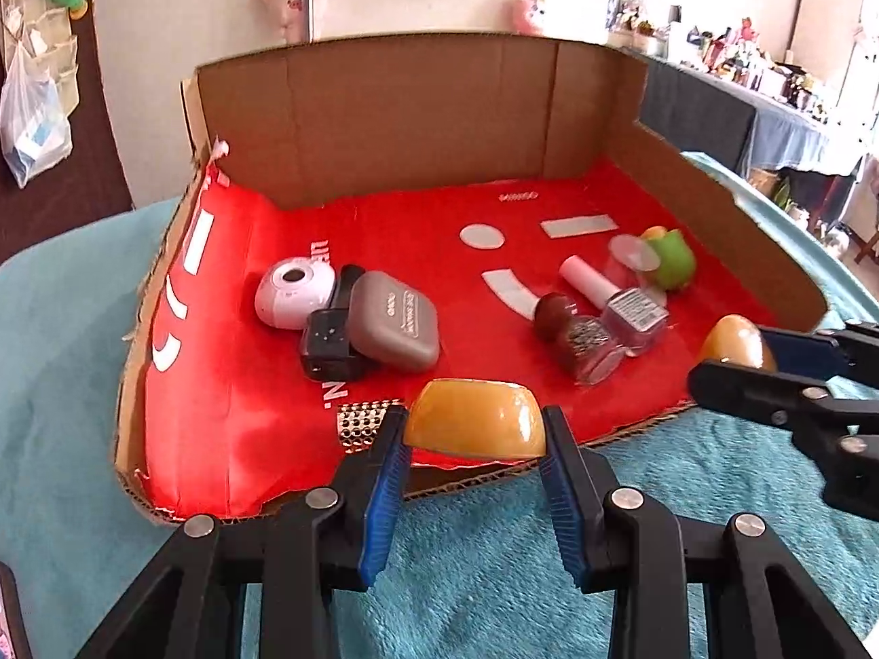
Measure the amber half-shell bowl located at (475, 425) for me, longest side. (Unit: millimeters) 34
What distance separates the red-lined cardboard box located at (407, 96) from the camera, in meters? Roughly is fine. 0.29
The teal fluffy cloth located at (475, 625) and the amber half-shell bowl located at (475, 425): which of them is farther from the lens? teal fluffy cloth
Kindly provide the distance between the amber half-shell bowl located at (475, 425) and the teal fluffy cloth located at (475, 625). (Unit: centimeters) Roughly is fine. 11
